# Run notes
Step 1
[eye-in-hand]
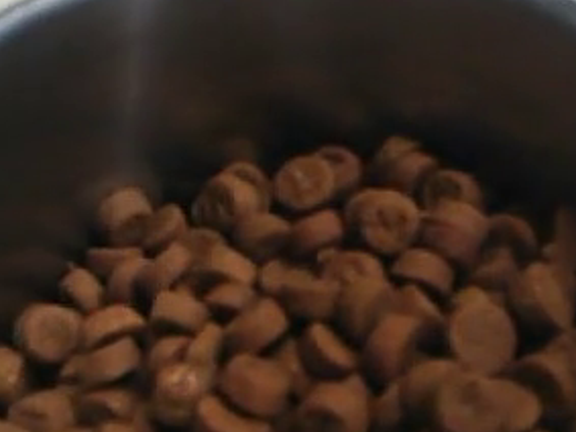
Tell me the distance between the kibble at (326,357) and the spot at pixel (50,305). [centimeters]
4.0 cm
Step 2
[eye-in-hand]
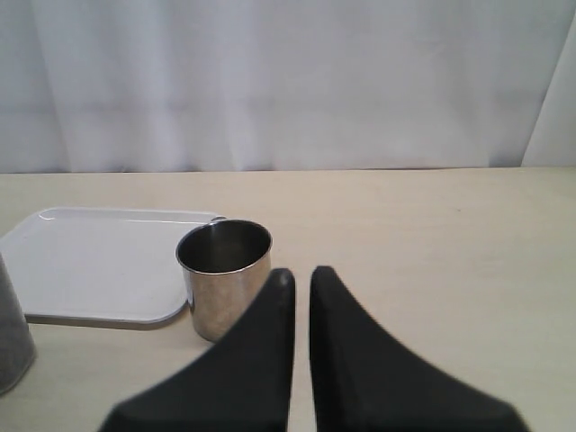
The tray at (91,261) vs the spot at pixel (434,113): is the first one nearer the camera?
yes
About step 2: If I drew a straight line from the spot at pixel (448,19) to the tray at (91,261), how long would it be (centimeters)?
54.6 cm
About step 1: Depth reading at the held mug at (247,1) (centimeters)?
12.9 cm
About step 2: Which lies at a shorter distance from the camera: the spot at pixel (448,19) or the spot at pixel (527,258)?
the spot at pixel (527,258)
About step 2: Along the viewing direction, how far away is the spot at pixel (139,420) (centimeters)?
5.1 cm
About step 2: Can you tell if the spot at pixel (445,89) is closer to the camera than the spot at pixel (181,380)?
no
